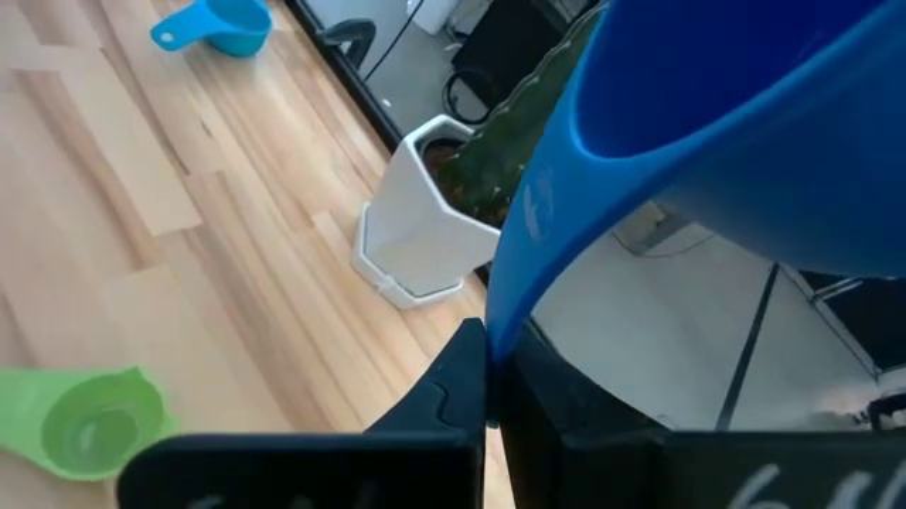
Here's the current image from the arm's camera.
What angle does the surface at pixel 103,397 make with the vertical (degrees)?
Approximately 48°

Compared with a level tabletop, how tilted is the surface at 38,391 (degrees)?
Approximately 12°

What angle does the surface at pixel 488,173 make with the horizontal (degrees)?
Approximately 86°

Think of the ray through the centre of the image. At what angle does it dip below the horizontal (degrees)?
Approximately 41°

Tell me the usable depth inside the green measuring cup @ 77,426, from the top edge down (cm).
Approximately 1.9 cm

